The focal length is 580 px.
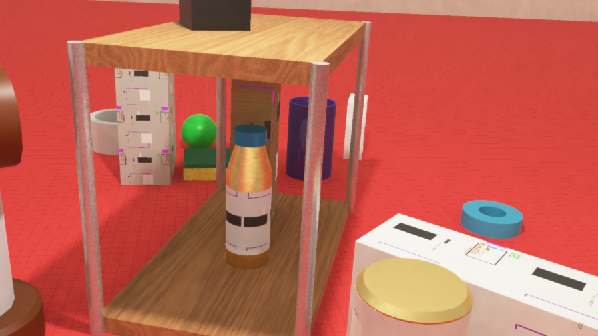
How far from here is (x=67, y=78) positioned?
4.498ft

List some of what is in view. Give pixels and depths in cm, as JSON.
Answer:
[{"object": "ball", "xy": [199, 131], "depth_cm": 88.2}, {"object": "box", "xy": [145, 127], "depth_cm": 73.7}, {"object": "bottle", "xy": [248, 199], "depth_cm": 51.7}]

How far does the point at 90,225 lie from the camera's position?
0.43 m

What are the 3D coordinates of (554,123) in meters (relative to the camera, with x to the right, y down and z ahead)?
(0.537, -0.094, 1.210)

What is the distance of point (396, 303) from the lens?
305mm

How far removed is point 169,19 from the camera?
2.73 meters

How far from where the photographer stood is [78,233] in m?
0.62

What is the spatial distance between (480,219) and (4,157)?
0.50 meters

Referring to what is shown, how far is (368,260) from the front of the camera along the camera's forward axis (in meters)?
0.42

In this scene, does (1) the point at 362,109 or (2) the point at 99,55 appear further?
(1) the point at 362,109

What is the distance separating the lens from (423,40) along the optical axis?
8.157ft

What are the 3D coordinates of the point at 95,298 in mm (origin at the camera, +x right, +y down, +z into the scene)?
(-158, 101, 449)

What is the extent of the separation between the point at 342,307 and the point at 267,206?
0.371ft

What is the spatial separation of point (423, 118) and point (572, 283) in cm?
83.0

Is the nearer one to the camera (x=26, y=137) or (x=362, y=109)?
(x=362, y=109)

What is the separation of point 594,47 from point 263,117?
2.48m

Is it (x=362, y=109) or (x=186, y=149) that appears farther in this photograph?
(x=186, y=149)

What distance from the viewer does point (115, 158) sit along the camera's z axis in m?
0.86
